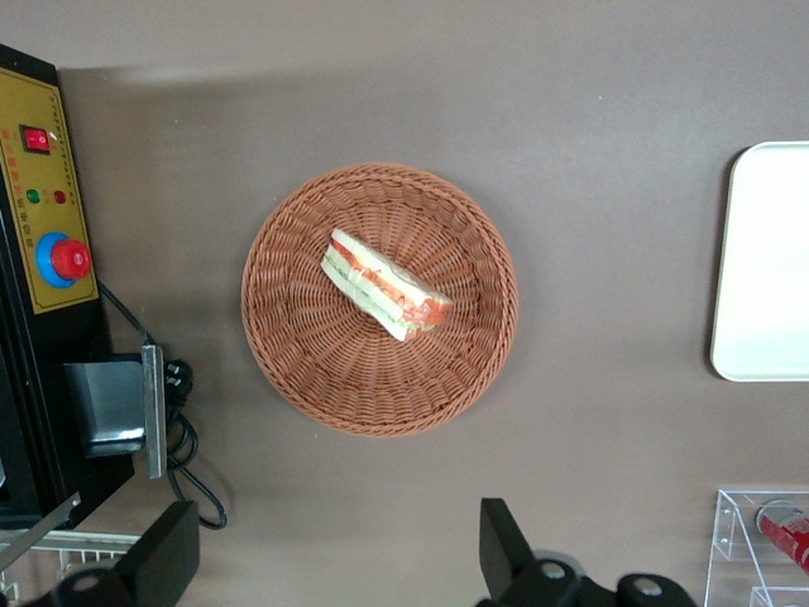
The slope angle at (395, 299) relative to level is 41 degrees.
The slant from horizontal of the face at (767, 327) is 1 degree.
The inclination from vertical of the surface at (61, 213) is 2 degrees.
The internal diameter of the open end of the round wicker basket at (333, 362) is 273 millimetres.
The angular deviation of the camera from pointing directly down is 11 degrees.
